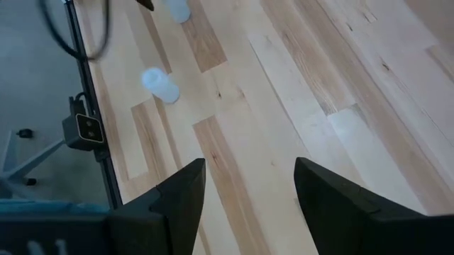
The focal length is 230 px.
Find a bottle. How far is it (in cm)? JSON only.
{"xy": [157, 81], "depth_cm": 30.9}
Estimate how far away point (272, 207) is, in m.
0.295
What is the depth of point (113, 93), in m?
0.394
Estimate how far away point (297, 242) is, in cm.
27.9
